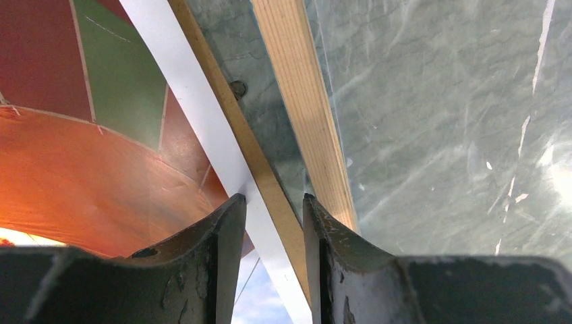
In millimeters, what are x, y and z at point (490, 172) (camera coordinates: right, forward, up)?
(124, 174, -5)

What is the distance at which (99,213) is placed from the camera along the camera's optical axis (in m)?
0.142

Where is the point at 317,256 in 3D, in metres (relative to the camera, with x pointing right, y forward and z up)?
(0.010, 0.088, -0.028)

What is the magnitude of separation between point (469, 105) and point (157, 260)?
157 millimetres

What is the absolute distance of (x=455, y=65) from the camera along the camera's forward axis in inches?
5.32

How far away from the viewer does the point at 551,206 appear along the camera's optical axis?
19.9 centimetres

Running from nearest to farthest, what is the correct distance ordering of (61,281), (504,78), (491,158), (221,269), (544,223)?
(61,281) < (221,269) < (504,78) < (491,158) < (544,223)

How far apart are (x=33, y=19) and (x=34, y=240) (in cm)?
10.8

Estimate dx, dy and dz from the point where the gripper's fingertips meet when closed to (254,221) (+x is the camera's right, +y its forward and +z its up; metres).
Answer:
(-0.011, 0.011, -0.014)

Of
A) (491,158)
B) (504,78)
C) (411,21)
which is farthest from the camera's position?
(491,158)

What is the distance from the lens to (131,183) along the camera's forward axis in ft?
0.447

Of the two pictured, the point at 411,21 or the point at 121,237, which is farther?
the point at 121,237

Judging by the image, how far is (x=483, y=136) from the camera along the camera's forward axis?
6.26 inches

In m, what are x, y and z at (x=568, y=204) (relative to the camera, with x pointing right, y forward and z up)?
(0.197, 0.200, -0.028)

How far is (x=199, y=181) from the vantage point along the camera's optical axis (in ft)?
0.465

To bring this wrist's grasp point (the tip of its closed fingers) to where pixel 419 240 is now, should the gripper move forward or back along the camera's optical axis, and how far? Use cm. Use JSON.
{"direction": "forward", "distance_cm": 4.7}

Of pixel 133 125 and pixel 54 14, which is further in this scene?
pixel 133 125

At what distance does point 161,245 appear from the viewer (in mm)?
81

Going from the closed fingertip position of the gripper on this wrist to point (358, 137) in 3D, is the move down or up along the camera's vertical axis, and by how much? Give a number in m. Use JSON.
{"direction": "up", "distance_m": 0.031}

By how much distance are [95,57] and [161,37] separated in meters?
0.026

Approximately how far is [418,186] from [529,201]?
0.291 feet

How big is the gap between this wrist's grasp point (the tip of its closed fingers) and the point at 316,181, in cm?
2.5

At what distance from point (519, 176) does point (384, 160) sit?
0.315 feet

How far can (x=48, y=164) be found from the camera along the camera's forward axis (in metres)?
0.125

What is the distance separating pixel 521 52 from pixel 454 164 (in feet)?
0.205

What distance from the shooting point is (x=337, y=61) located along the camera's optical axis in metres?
0.126

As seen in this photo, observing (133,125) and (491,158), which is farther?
(491,158)
